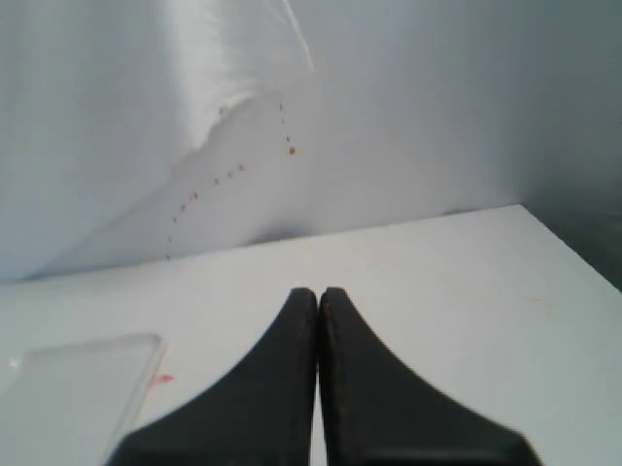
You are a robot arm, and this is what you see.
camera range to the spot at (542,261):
56.1 cm
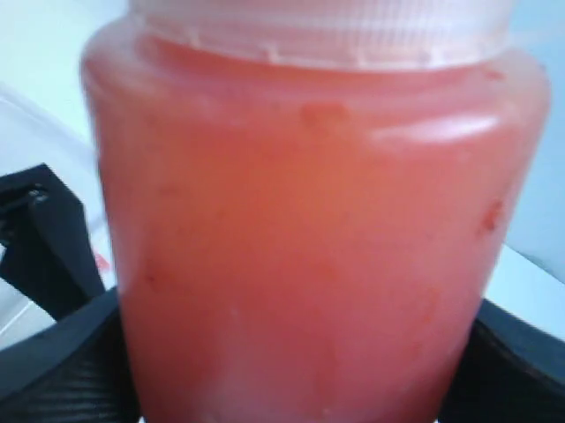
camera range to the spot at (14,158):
33.3 cm
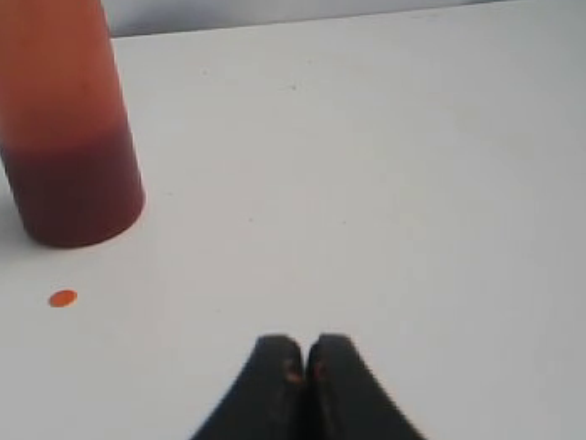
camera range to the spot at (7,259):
44.4 cm
